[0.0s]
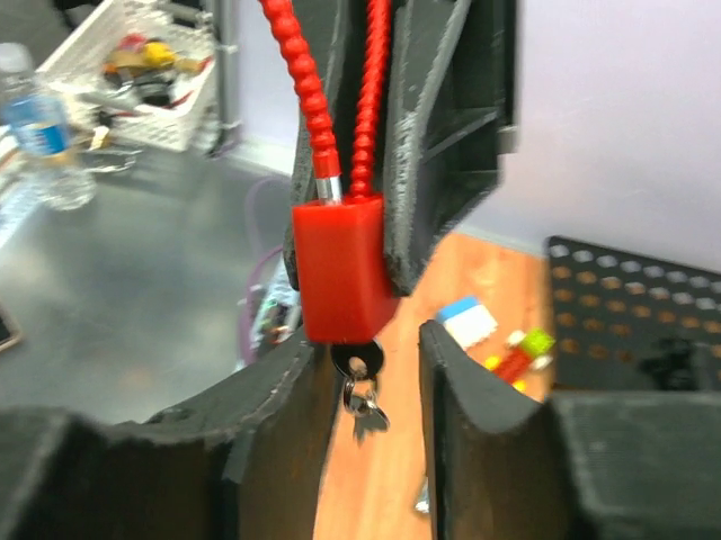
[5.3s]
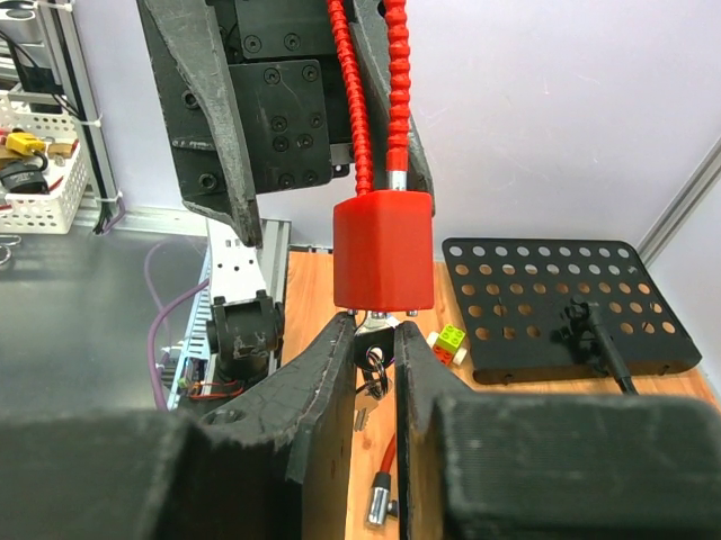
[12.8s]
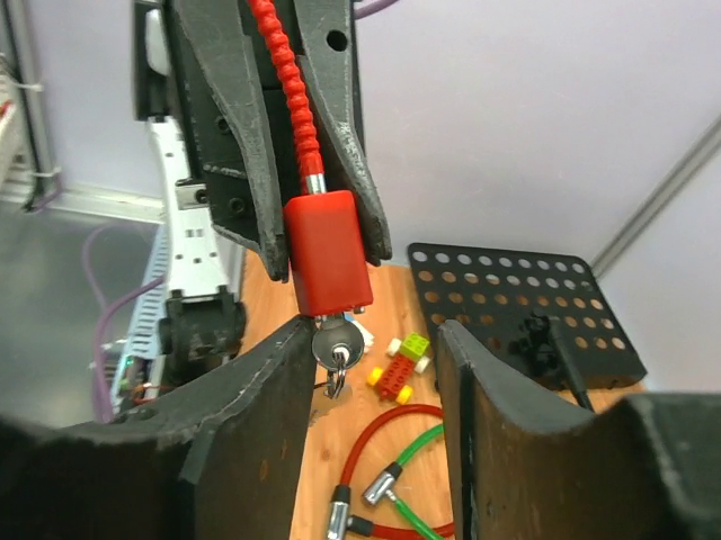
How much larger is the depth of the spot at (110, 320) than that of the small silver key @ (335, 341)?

About 510mm.

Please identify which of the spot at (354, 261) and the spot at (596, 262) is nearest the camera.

The spot at (354, 261).

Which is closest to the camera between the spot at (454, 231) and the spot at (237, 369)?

The spot at (237, 369).

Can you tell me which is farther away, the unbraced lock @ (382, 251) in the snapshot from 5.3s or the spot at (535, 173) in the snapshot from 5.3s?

The spot at (535, 173) in the snapshot from 5.3s.

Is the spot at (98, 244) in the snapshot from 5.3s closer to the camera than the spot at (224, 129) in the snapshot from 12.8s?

No.

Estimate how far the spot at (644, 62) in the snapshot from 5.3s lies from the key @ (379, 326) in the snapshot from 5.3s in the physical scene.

About 767mm.

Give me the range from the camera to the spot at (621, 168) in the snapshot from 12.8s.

About 822mm.

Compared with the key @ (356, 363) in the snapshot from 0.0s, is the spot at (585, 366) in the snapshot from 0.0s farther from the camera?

Yes.

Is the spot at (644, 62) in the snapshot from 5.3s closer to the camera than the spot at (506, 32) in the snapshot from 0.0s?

No.

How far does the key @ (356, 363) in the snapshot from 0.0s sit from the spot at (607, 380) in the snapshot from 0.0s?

About 646mm.

